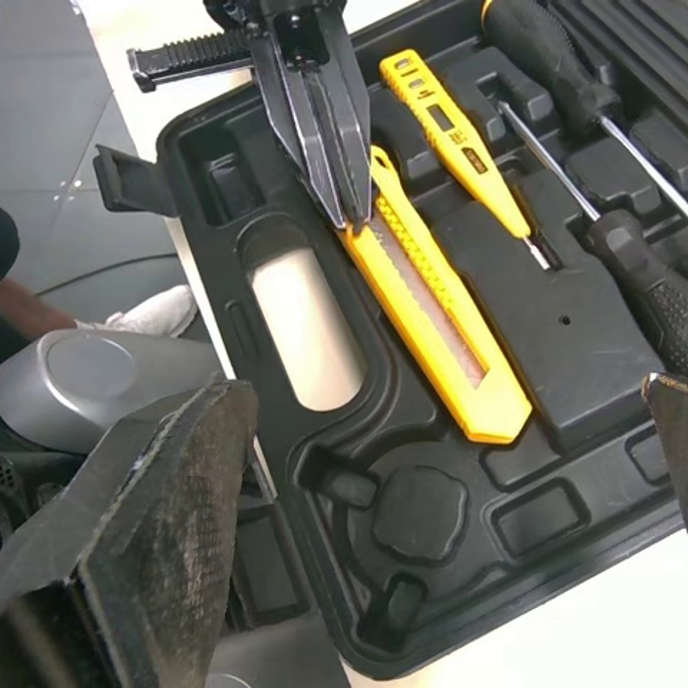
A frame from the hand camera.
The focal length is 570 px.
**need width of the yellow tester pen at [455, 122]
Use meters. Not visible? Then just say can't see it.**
0.016

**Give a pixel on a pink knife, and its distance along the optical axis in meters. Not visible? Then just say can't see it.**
can't see it

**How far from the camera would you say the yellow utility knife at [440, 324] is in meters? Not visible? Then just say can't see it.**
0.190

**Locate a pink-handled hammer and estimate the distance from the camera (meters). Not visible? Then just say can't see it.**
can't see it

